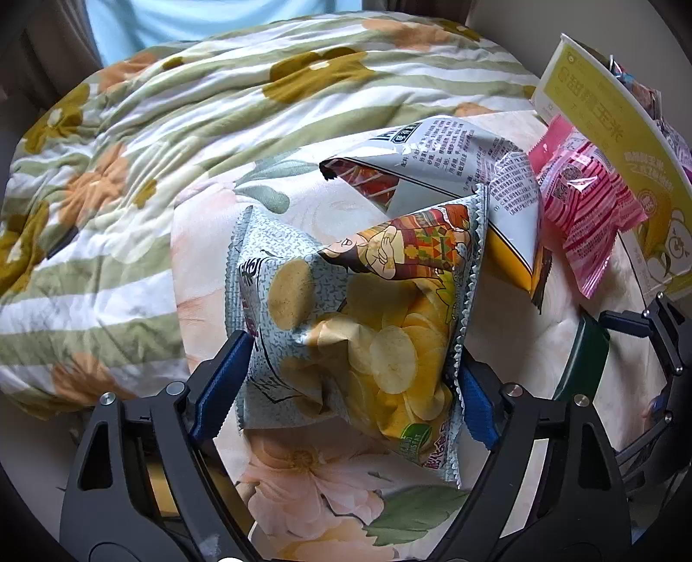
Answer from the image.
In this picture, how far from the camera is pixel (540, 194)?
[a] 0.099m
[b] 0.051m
[a]
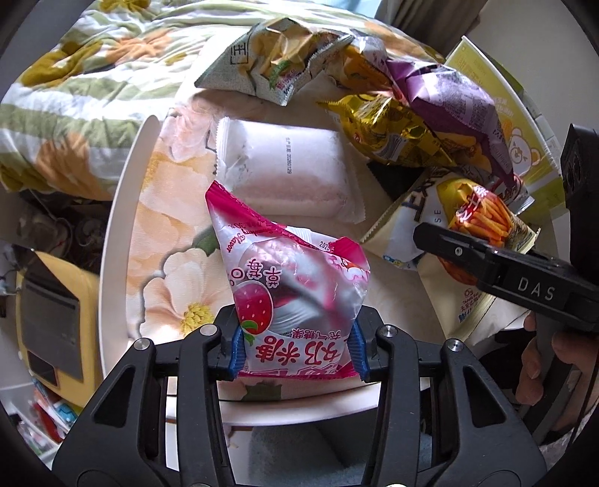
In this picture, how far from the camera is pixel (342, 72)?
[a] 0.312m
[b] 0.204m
[b]
